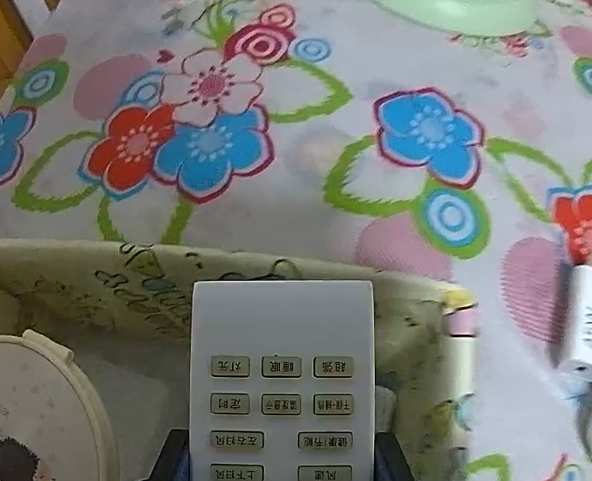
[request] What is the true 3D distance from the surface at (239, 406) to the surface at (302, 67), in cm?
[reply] 27.1 cm
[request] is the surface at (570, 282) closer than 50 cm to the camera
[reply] Yes
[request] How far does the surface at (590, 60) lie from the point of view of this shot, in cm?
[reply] 34.7 cm
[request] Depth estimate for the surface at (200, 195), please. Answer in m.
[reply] 0.275 m
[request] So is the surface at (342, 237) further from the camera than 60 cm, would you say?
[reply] No
